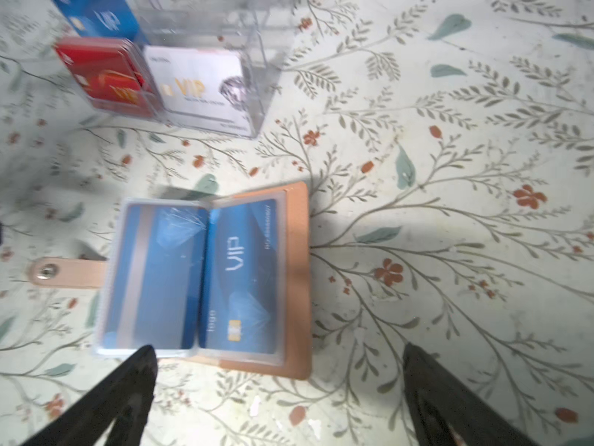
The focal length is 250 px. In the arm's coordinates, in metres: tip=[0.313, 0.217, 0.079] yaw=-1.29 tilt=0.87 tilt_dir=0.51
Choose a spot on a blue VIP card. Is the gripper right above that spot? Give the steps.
Blue VIP card: at (238, 305)
Going straight down, the gripper lands at: (298, 349)
Error right in the image ≈ -0.037 m
Error up in the image ≈ 0.022 m
Image right, in the arm's axes = (cos(yaw), sin(yaw)) = (cos(-1.29), sin(-1.29)) = (0.277, -0.961)
Image up, in the arm's axes = (-sin(yaw), cos(yaw)) = (0.961, 0.277)
Move = error right × image right + error up × image up = -0.037 × (0.277, -0.961) + 0.022 × (0.961, 0.277) = (0.011, 0.042) m
Goal = tip + move = (0.313, 0.217) + (0.011, 0.042) = (0.324, 0.259) m
Distance to move = √(0.011² + 0.042²) = 0.043 m
Lined up (within 0.02 m)? 0.043 ≥ 0.02, so no
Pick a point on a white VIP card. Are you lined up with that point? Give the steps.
White VIP card: at (201, 81)
Going straight down, the gripper lands at: (298, 349)
Error right in the image ≈ -0.063 m
Error up in the image ≈ 0.170 m
Image right, in the arm's axes = (cos(yaw), sin(yaw)) = (cos(-1.29), sin(-1.29)) = (0.277, -0.961)
Image up, in the arm's axes = (-sin(yaw), cos(yaw)) = (0.961, 0.277)
Move = error right × image right + error up × image up = -0.063 × (0.277, -0.961) + 0.170 × (0.961, 0.277) = (0.146, 0.108) m
Goal = tip + move = (0.313, 0.217) + (0.146, 0.108) = (0.459, 0.325) m
Distance to move = √(0.146² + 0.108²) = 0.182 m
Lined up (within 0.02 m)? 0.182 ≥ 0.02, so no
